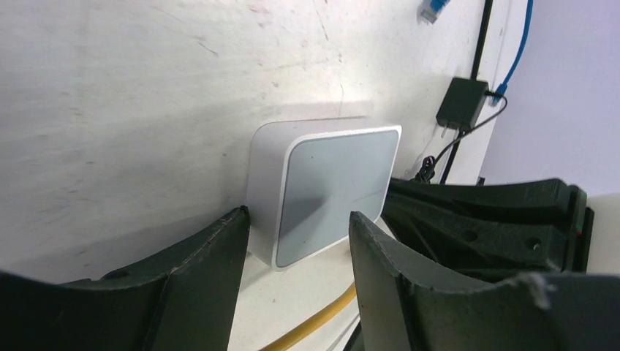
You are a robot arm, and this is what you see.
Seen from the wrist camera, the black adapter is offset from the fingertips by six inches right.
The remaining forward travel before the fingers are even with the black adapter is seven inches.
